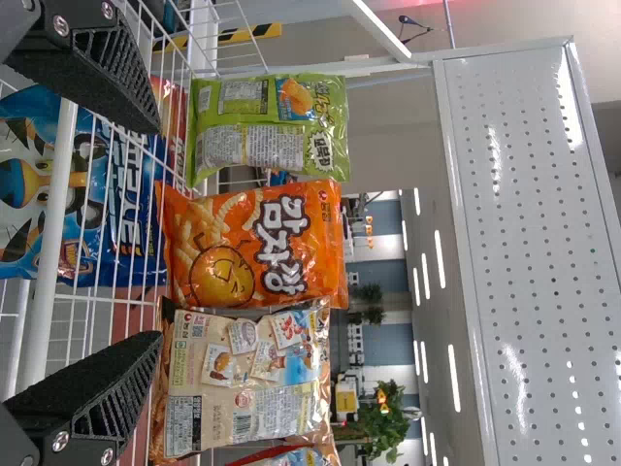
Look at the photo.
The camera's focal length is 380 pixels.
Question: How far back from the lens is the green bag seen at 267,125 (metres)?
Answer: Roughly 0.487m.

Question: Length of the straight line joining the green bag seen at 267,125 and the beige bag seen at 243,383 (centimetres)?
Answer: Roughly 30.8cm.

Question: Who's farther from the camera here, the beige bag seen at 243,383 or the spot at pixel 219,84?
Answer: The spot at pixel 219,84.

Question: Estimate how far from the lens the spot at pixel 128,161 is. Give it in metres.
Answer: Roughly 0.462m.

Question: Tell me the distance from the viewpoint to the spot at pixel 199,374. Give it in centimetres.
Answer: Roughly 38.8cm.

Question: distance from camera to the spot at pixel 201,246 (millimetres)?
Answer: Roughly 429mm.

